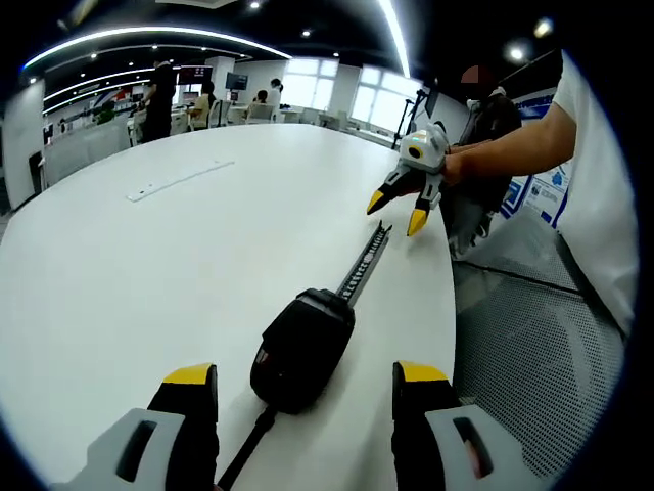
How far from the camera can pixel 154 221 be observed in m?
0.27

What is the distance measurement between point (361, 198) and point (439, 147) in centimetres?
23.0

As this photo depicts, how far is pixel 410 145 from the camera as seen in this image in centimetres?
31.2

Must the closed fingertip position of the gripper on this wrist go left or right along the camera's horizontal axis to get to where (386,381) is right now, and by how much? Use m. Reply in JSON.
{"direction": "right", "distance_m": 0.063}

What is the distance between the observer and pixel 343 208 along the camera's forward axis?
1.390 feet

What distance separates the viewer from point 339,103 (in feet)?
15.31

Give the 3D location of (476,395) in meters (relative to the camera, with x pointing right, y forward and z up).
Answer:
(0.182, 0.158, -0.154)

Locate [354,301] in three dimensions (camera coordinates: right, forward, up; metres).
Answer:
(0.042, 0.240, -0.048)

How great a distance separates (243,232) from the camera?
29.6cm

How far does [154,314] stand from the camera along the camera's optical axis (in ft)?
0.55

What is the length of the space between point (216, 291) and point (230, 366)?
86mm

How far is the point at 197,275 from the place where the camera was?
0.22 meters

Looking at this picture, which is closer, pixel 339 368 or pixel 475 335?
pixel 339 368

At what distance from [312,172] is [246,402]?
1.797 feet

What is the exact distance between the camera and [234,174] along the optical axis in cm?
45.1

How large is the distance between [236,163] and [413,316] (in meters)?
0.55

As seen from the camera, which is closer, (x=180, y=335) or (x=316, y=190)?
(x=180, y=335)

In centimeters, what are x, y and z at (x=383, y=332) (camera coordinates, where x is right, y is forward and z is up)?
(7.3, 21.8, -8.0)

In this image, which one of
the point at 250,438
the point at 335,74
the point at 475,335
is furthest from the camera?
the point at 335,74

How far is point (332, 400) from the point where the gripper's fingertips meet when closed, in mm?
72

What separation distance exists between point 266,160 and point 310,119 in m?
4.91

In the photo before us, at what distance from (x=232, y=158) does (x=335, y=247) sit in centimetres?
45.0

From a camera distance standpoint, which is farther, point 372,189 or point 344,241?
point 372,189

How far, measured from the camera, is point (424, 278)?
307 mm

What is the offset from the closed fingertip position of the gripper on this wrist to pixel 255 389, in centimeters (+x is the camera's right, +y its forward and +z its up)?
(-4.3, 0.3, -2.6)

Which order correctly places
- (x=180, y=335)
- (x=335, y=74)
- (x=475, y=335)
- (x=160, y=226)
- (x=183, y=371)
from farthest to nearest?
(x=335, y=74) → (x=160, y=226) → (x=475, y=335) → (x=180, y=335) → (x=183, y=371)

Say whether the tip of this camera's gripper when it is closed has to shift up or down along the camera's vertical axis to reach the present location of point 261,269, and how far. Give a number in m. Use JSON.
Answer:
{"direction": "up", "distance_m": 0.046}
